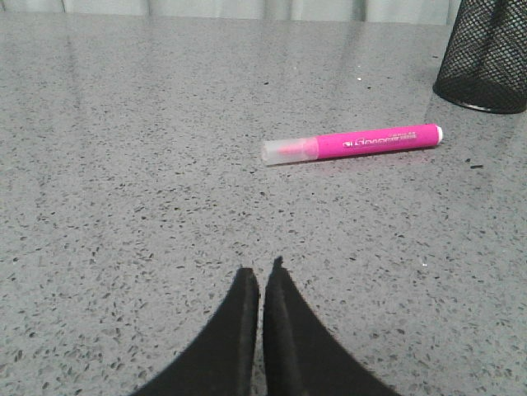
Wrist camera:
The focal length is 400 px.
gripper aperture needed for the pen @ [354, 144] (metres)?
Approximately 0.016 m.
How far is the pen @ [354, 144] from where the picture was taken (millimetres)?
It's roughly 267 mm from the lens.
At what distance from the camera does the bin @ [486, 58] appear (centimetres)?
About 33.3 cm.
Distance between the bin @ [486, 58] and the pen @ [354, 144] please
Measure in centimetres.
They're about 15.7 cm apart.
